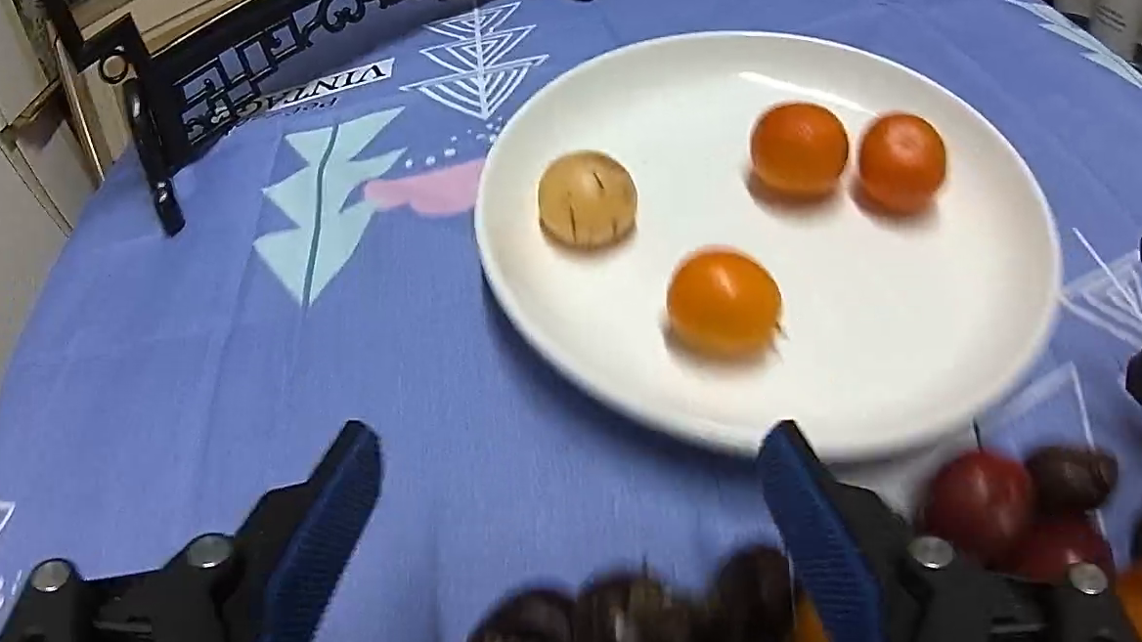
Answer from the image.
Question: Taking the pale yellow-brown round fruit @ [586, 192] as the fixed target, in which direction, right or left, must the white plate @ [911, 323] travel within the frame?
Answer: left

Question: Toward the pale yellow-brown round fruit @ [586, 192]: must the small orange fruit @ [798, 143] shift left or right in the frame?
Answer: left

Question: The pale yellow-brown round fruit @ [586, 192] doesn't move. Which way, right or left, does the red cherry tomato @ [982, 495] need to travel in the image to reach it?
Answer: left

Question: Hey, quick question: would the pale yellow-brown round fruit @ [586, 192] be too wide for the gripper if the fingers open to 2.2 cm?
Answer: yes

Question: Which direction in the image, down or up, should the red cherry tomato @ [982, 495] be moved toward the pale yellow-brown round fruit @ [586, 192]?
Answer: up

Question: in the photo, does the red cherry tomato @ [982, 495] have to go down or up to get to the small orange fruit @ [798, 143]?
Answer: up

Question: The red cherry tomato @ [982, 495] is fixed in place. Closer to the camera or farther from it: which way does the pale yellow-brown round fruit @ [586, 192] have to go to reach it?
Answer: closer

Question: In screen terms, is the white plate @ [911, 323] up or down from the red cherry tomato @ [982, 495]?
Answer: up

